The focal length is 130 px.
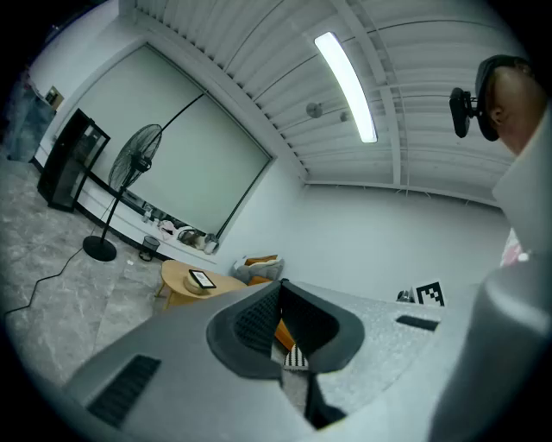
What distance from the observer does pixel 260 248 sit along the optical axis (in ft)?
8.51

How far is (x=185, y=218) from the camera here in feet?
5.96

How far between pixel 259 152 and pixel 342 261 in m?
2.45

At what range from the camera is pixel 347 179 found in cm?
235.6

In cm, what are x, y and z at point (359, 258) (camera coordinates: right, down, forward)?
(116.9, 58.7, 167.5)

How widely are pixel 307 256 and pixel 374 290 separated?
1.15 m

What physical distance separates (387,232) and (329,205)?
3.723 feet

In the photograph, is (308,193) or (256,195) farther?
(308,193)

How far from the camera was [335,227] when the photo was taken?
7.035 ft

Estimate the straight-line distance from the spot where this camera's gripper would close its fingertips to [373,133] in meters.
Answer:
1.71

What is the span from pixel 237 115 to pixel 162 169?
150.8 cm

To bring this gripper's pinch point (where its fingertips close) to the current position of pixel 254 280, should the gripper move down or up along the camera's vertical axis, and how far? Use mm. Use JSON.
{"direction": "down", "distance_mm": 855}

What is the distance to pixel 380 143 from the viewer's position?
4.653ft

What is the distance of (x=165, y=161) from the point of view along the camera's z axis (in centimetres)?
143.5

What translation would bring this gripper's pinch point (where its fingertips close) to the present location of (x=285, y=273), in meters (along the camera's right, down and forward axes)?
(0.111, 0.945, 2.145)

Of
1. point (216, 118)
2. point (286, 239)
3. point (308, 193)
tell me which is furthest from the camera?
point (308, 193)

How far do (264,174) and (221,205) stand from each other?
38.67 inches

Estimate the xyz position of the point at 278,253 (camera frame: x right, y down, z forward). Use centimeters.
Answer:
(-0.6, 71.4, 258.5)

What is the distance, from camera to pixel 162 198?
1.52m

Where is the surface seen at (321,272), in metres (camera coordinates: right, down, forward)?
(0.670, 0.851, 1.906)

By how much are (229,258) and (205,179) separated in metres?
1.40

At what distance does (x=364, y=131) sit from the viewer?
1.13 m

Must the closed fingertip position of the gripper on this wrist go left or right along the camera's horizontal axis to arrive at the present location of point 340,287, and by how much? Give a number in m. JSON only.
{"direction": "right", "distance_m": 0.867}

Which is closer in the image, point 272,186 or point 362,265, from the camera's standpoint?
point 362,265

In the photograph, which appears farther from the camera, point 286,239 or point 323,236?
point 286,239

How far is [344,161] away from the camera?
6.912 feet

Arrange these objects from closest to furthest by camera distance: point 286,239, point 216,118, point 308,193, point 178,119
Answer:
point 178,119
point 216,118
point 286,239
point 308,193
